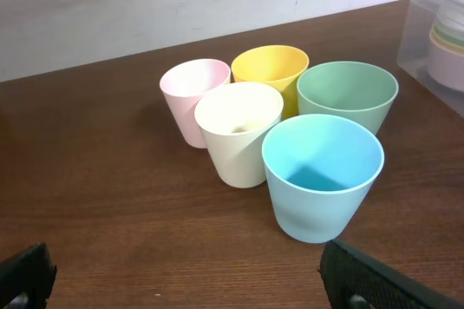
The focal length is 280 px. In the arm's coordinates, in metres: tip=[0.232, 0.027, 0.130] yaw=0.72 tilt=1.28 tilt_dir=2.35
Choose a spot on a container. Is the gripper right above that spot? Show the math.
Container: pixel (433, 48)
Where the gripper would land: below the picture
Error right in the picture: about 0.249 m
Error up in the picture: about 0.252 m
Picture right, in the arm's axes = (cos(yaw), sin(yaw)) = (cos(0.72), sin(0.72)) = (0.752, 0.659)
Picture up, in the arm's axes = (-sin(yaw), cos(yaw)) = (-0.659, 0.752)
Move = error right * picture right + error up * picture up = 0.249 * (0.752, 0.659) + 0.252 * (-0.659, 0.752) = (0.021, 0.354) m
Goal = tip + move = (0.232, 0.027) + (0.021, 0.354) = (0.253, 0.381) m
Distance to move = sqrt(0.021^2 + 0.354^2) = 0.355 m
Lined up (within 0.02 m)? 0.355 >= 0.02, so no
